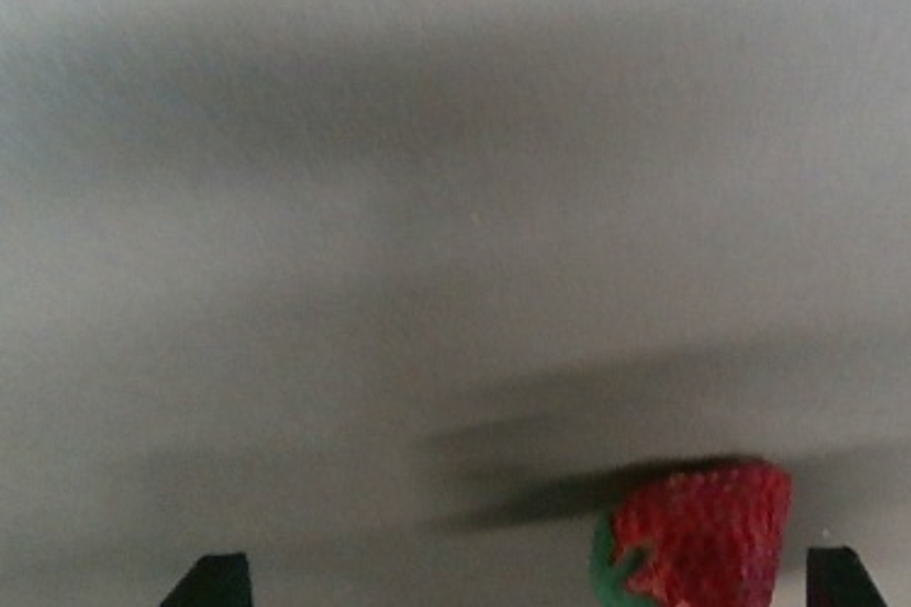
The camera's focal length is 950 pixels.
Measured from the fingertips, the berry at [697, 559] is 2.9 cm away.
